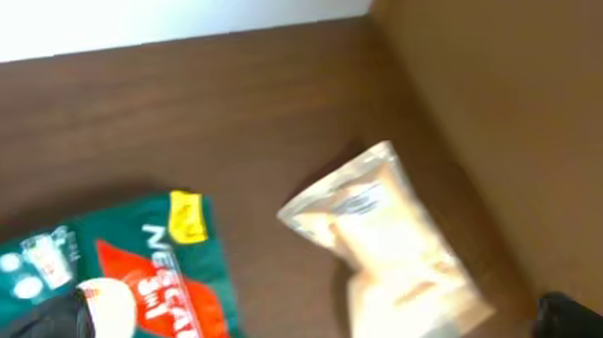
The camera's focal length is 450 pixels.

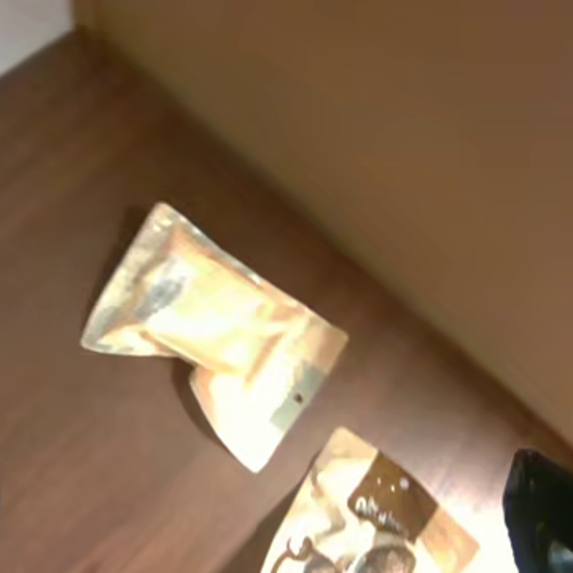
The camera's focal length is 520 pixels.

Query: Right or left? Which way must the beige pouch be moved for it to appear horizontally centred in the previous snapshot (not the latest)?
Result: left
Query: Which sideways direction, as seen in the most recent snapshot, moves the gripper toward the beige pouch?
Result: left
